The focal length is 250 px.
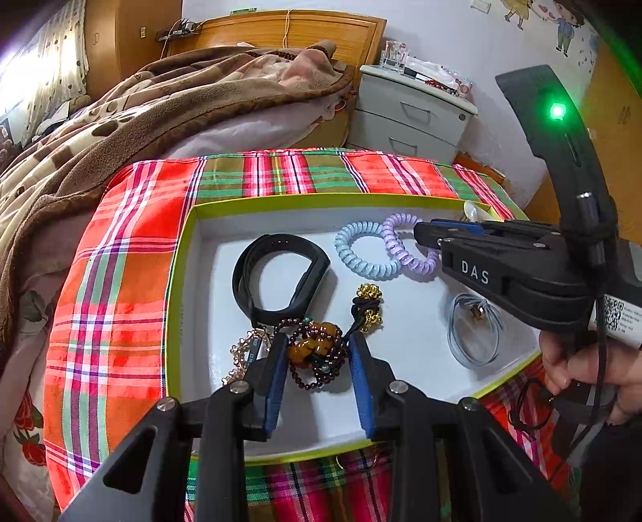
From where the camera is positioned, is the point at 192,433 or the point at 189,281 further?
the point at 189,281

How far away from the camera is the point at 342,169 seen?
242 millimetres

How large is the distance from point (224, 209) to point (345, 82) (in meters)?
0.666

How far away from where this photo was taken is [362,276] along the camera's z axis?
16.7 centimetres

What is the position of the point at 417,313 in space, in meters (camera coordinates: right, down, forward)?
(0.067, 0.025, 0.155)

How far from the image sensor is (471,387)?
0.127 metres

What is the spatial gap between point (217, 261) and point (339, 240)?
8.6cm

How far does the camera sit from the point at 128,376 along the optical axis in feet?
0.342

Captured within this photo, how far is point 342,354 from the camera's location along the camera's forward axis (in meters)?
0.113

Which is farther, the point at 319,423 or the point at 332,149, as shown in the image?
the point at 332,149

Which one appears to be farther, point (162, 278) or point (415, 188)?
point (415, 188)

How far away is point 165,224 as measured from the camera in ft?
0.553

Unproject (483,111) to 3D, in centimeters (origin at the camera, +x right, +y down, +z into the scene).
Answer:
(79.4, -78.8, 78.1)

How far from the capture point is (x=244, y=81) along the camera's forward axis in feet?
1.316

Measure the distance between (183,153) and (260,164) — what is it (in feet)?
0.602

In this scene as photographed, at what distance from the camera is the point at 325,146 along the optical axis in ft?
2.317

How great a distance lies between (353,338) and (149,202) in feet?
0.675
